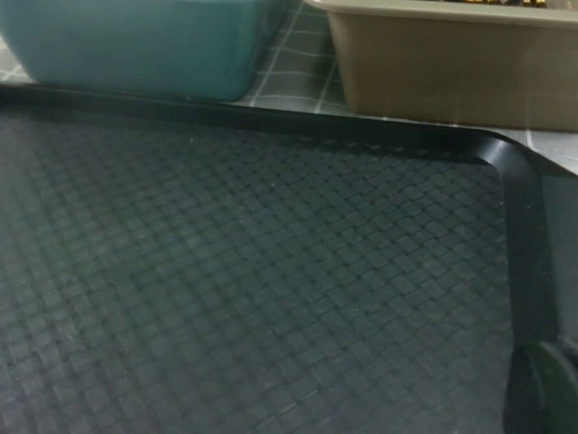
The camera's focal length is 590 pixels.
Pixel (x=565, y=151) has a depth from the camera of 373mm.
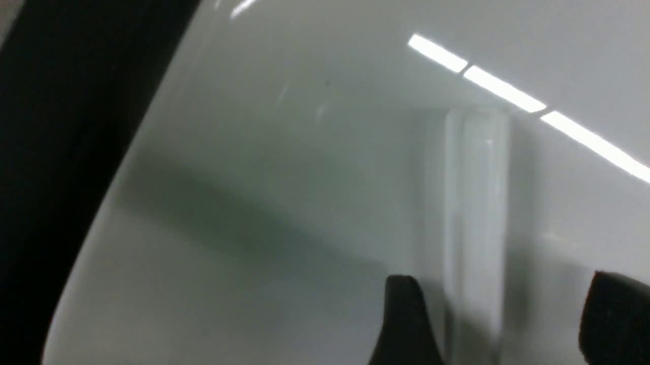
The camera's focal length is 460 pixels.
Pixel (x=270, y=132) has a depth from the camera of 127mm.
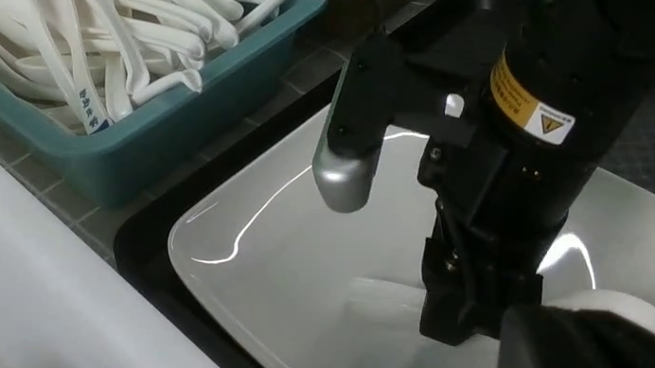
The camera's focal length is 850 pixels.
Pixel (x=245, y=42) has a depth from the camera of 533mm.
